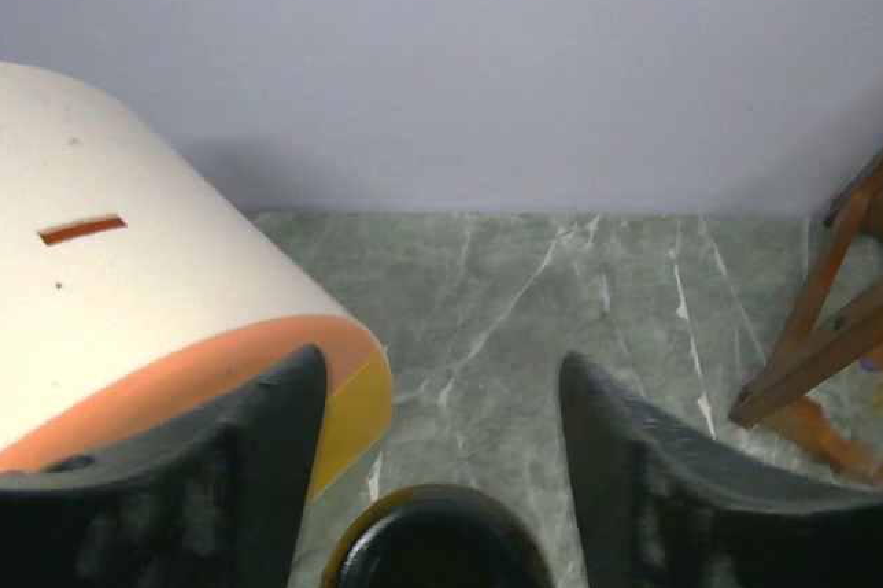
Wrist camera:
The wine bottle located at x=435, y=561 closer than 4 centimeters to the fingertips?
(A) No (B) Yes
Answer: A
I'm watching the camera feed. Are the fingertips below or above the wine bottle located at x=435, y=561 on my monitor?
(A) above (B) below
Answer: A
